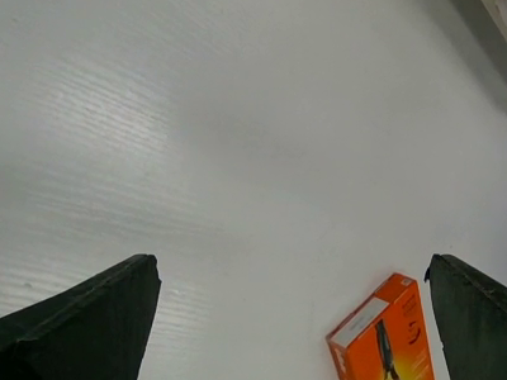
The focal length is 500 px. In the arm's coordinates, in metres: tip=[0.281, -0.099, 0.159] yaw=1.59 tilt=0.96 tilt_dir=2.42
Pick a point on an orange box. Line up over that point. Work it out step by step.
Orange box: at (380, 352)
Going straight down, the gripper lands at: (98, 192)
Offset right in the picture ≈ 0.218 m
Offset up in the picture ≈ -0.172 m
Picture right, in the arm's axes = (cos(yaw), sin(yaw)) = (cos(1.59), sin(1.59)) = (-0.019, 1.000)
Picture up, in the arm's axes = (-sin(yaw), cos(yaw)) = (-1.000, -0.019)
Move = offset right × picture right + offset up × picture up = 0.218 × (-0.019, 1.000) + (-0.172) × (-1.000, -0.019) = (0.168, 0.221) m
Target = tip + move = (0.281, -0.099) + (0.168, 0.221) = (0.449, 0.122) m
Length of the move = √(0.168² + 0.221²) = 0.278 m
Already lined up (within 0.02 m)? 0.278 ≥ 0.02, so no
